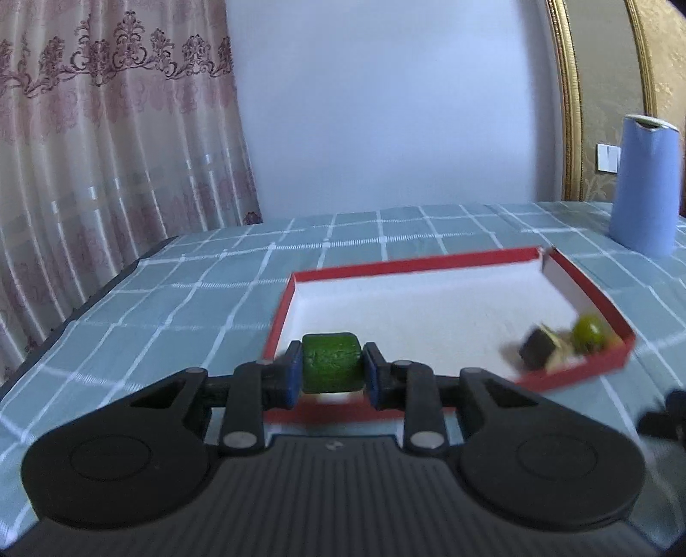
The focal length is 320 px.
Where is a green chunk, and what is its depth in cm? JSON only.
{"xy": [330, 362], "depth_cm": 14.0}
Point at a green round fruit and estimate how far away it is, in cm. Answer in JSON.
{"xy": [591, 333], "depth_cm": 20.4}
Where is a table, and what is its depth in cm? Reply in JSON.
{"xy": [180, 291], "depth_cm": 43.0}
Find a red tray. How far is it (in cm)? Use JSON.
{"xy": [412, 262], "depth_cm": 35.8}
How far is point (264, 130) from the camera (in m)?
1.189
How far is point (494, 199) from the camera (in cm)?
101.9
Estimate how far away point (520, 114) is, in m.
0.849
